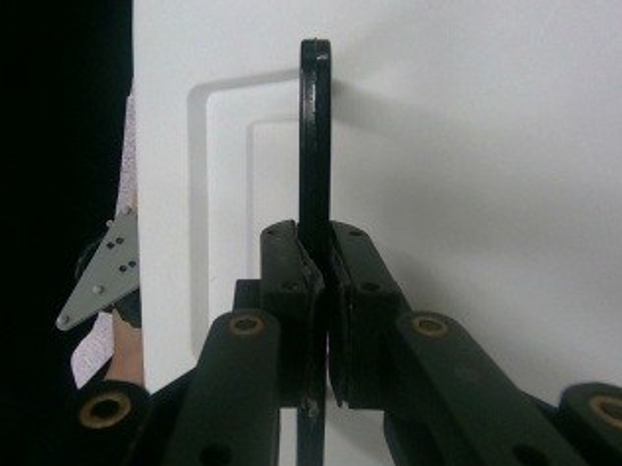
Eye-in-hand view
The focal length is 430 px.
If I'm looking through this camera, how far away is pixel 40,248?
1035 millimeters
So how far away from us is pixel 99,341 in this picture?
1307 millimeters
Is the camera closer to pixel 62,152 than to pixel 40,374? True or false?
True
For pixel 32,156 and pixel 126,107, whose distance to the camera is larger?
Pixel 126,107
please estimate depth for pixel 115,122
1095 millimeters
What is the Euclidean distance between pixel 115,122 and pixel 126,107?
54 millimeters
